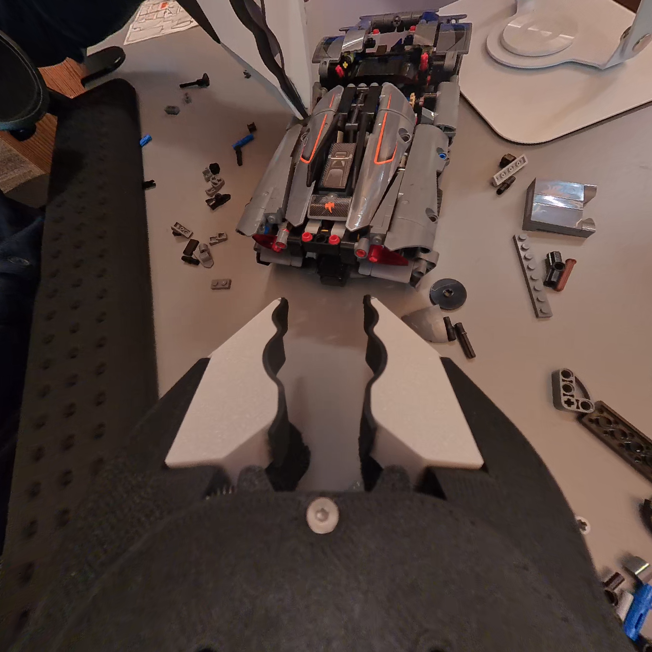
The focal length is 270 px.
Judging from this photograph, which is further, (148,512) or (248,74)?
(248,74)

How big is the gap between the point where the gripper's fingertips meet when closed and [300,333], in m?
0.057

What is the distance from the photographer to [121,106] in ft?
1.060

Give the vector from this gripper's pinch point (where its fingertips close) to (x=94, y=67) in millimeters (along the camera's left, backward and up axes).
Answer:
(336, -244, 359)

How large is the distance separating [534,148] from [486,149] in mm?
36

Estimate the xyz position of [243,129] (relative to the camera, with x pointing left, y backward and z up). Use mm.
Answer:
(89, -297, 213)

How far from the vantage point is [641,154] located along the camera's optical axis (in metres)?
0.204

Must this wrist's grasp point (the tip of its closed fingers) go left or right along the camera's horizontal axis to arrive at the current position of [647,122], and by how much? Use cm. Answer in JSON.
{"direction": "right", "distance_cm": 24.9}

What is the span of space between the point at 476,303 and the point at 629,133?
19.0 cm

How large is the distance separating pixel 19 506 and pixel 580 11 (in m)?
0.606

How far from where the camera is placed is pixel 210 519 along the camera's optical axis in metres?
0.049

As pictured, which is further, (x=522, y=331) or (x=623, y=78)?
(x=623, y=78)

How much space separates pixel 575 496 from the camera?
14.2 centimetres

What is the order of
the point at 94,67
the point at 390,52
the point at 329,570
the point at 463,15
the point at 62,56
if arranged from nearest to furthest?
the point at 329,570, the point at 390,52, the point at 463,15, the point at 62,56, the point at 94,67

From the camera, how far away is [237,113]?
0.309 metres

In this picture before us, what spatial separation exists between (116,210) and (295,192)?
20.3 cm

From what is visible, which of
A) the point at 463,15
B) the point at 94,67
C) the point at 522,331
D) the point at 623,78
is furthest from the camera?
the point at 94,67

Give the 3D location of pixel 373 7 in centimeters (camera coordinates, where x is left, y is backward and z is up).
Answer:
(-5.8, -33.6, 39.1)

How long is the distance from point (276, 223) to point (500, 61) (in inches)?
11.03

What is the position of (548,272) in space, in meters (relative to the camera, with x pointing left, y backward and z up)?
(-0.148, -0.181, 0.036)

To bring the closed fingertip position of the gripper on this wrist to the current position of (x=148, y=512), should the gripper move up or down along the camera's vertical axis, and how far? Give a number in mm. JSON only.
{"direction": "down", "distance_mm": 51}

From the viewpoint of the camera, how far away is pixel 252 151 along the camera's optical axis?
28.2 cm

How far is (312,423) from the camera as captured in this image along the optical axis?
0.584 feet

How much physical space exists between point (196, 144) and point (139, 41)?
0.289 metres

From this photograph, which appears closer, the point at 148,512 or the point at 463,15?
the point at 148,512

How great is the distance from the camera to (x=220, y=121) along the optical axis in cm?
30.9

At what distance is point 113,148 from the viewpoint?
0.290 metres
